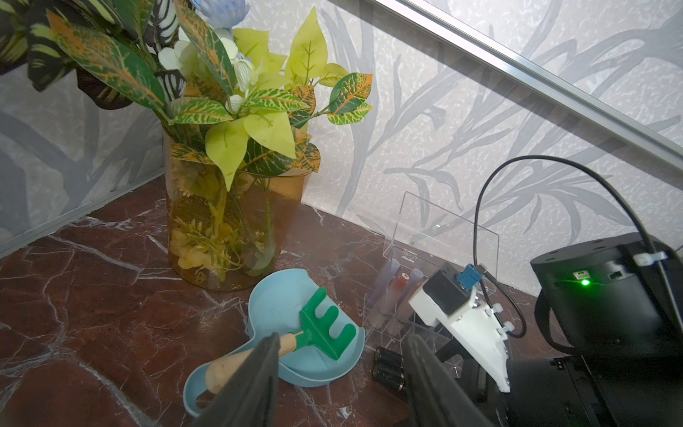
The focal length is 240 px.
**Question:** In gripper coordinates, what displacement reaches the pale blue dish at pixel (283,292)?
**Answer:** 3.1 in to the left, 6.1 in down, 7.3 in forward

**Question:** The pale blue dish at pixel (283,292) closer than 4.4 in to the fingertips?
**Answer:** No

